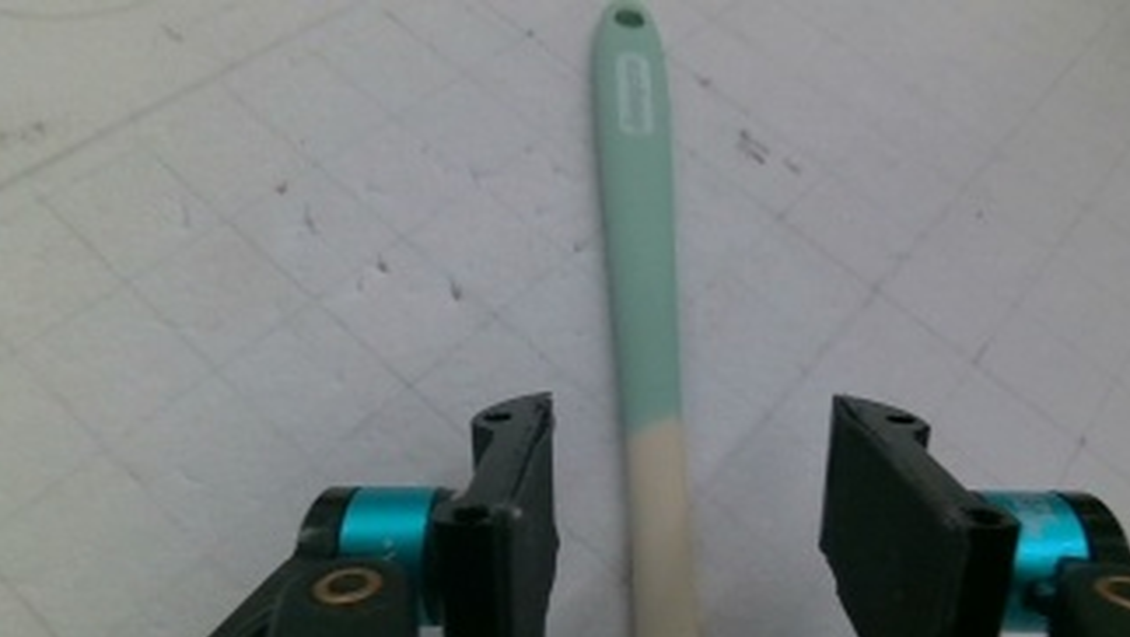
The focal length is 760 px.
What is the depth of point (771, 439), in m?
0.131
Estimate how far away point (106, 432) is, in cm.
11.4
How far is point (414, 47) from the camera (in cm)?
16.0
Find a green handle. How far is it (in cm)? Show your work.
Pixel: (631, 96)
Endpoints: (603, 217), (673, 215)
Size in the image = sqrt((673 - 603)^2 + (217 - 215)^2) = 70 px
True size ≈ 1.3 cm
Depth = focal length * true size / size in the image = 760 * 1.3 / 70 = 14.1 cm
